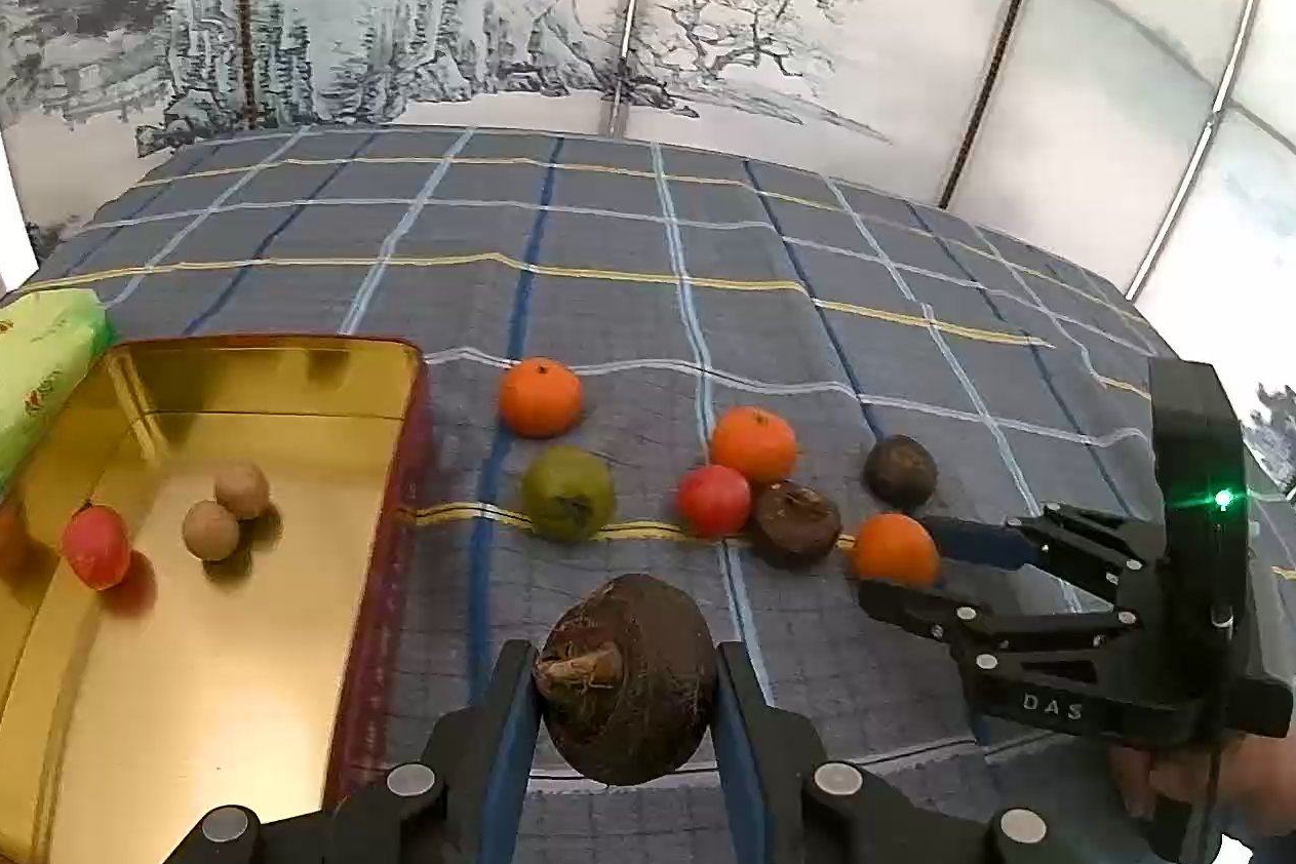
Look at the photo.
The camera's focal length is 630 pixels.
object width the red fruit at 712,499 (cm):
3
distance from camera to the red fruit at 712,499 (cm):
25
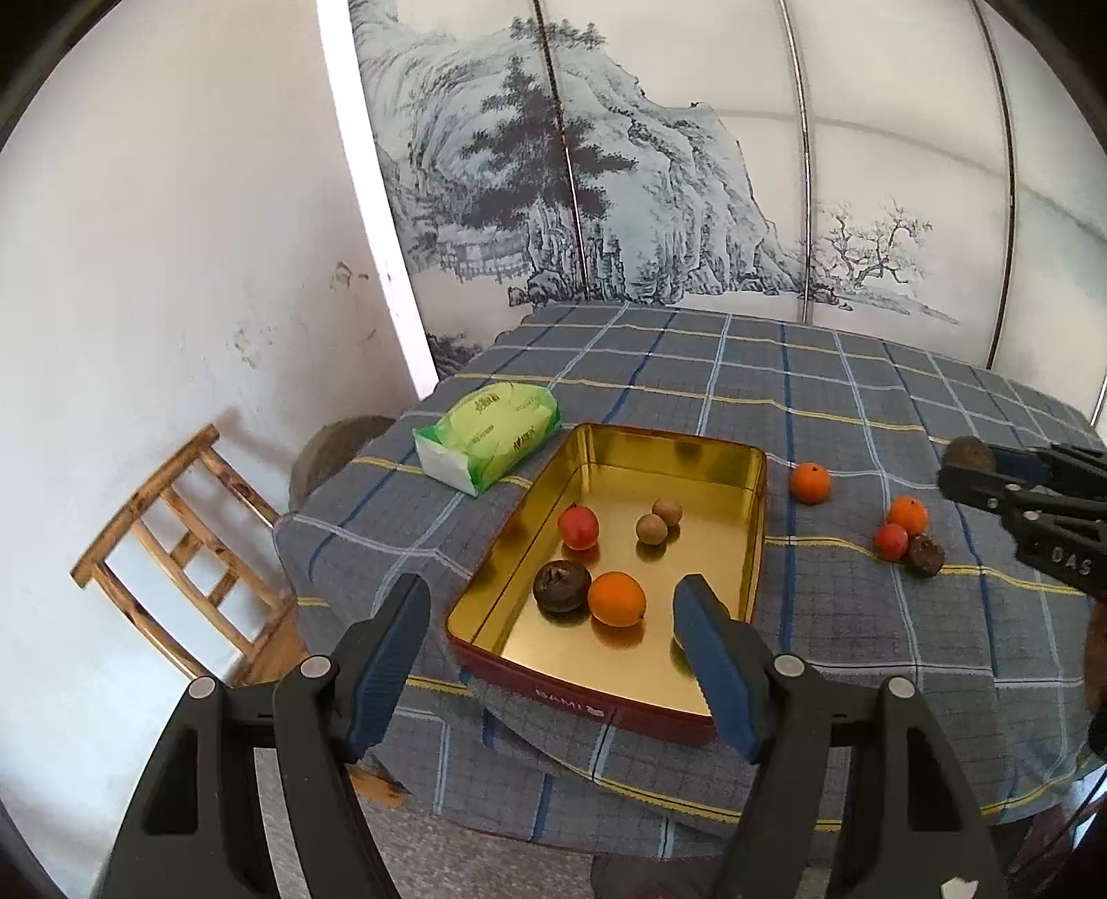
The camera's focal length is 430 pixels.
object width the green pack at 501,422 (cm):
9
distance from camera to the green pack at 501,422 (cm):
41
